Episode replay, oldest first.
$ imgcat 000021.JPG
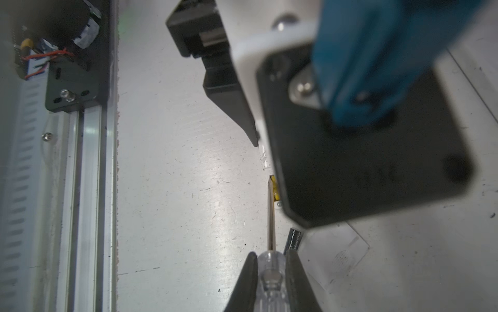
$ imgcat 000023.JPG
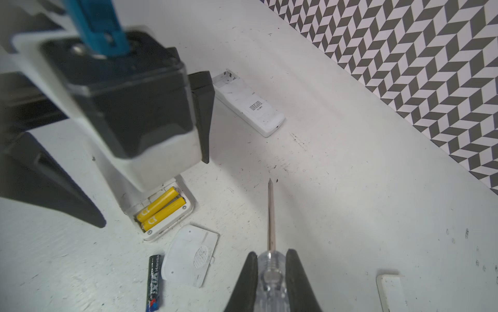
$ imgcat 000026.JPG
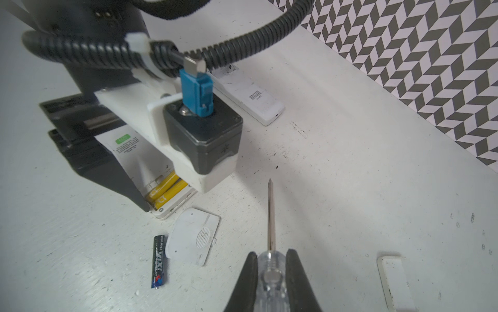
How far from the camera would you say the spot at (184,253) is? 173 mm
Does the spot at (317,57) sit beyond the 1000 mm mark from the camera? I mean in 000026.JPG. no
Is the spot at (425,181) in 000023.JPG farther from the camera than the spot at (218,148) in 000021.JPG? yes
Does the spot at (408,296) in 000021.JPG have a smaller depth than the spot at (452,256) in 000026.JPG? yes
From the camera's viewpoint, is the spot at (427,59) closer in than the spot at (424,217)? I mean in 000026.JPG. no
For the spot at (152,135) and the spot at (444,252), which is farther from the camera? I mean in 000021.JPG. the spot at (152,135)
